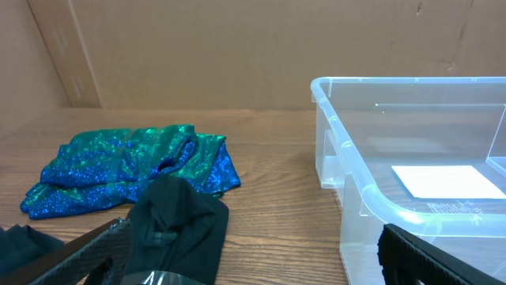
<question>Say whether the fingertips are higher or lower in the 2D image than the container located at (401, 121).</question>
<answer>The fingertips are lower in the 2D image.</answer>
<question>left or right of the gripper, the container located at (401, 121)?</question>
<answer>Hmm, right.</answer>
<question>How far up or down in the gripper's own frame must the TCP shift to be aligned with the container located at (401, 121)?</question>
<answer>You'd move 6.8cm down.</answer>
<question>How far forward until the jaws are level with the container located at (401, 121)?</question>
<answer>Close to 29.2cm.</answer>
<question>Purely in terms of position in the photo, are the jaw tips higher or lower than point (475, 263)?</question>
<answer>In the photo, the jaw tips appear higher than point (475, 263).</answer>
